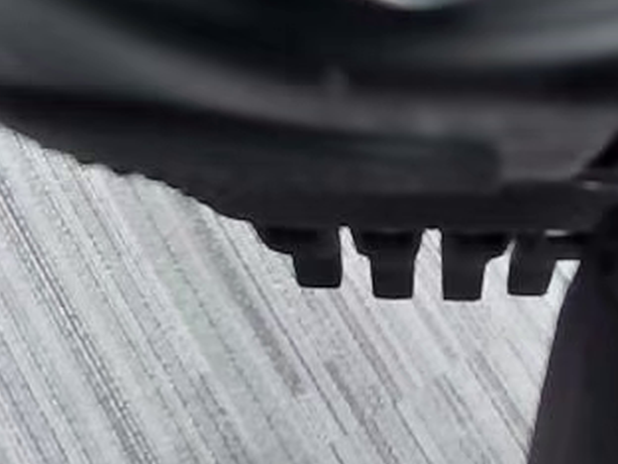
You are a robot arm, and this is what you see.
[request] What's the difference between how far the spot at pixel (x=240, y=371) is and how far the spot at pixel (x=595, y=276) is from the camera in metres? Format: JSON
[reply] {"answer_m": 0.449}
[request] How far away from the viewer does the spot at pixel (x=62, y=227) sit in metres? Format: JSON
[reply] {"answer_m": 0.542}
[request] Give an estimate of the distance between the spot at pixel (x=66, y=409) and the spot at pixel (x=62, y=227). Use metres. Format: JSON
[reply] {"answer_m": 0.149}
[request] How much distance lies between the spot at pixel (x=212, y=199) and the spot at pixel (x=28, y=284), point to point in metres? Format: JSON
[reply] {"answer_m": 0.492}
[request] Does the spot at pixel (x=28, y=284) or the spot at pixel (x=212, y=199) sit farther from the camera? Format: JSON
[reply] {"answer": "spot at pixel (x=28, y=284)"}
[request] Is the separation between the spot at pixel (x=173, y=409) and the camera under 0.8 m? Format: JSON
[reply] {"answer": true}
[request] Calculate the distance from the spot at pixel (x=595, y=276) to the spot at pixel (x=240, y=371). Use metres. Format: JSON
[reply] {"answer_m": 0.471}
